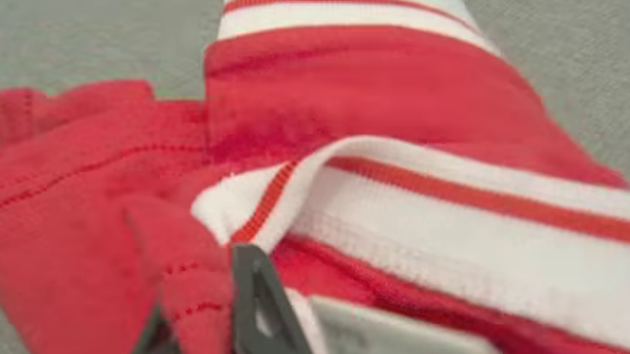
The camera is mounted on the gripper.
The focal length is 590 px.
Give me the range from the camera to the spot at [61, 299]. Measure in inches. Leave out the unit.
5.4
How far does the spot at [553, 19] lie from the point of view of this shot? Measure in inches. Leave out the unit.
9.9
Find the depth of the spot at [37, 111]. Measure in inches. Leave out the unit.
6.8
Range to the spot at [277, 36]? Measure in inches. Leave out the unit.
5.6
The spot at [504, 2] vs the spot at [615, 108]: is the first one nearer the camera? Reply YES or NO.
NO.
